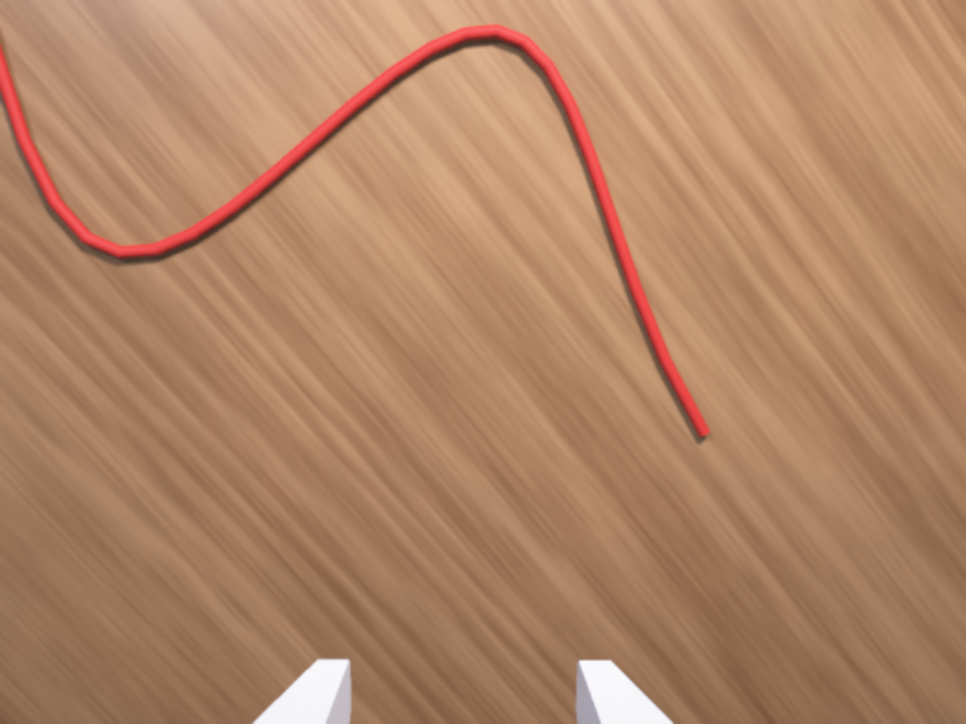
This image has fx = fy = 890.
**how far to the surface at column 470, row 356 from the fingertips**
Approximately 25.5 cm

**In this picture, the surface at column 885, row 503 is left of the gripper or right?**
Right

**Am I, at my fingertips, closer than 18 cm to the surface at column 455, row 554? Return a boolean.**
False

